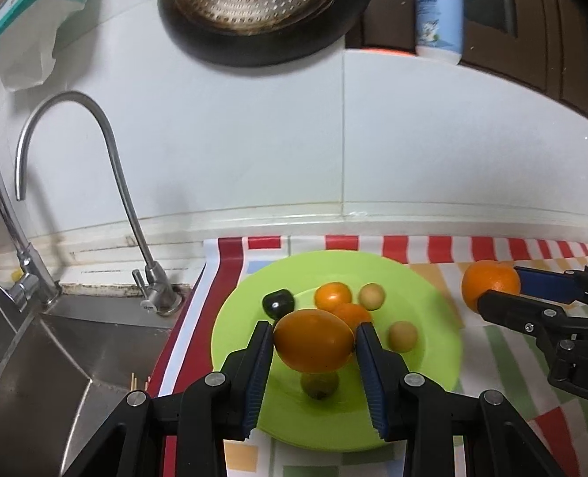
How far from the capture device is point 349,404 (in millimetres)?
169

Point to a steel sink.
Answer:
[38, 357]

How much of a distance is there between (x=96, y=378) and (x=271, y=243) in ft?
0.90

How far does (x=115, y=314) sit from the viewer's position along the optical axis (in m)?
0.29

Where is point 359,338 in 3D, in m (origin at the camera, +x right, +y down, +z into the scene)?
(0.028, 0.043, 0.110)

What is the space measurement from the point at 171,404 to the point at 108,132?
0.23 metres

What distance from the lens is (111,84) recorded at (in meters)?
0.24

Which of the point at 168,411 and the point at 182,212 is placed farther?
the point at 182,212

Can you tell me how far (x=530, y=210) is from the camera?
31.0 centimetres

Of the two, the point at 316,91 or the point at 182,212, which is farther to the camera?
the point at 182,212

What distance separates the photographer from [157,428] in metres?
0.06

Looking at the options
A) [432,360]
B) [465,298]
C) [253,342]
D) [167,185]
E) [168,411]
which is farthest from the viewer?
[167,185]

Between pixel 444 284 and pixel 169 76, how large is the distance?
398 mm

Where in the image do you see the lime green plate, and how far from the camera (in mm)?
[431, 349], 193 mm

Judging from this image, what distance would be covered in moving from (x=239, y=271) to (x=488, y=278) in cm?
26.9

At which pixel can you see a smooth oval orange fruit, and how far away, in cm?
(313, 340), 11.4 cm

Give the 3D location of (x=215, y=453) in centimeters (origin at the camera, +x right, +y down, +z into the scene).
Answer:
(-2.0, 5.1, 4.8)

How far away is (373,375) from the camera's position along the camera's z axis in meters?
0.08

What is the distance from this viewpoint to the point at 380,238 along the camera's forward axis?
0.33 meters

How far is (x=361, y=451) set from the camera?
14.0 centimetres
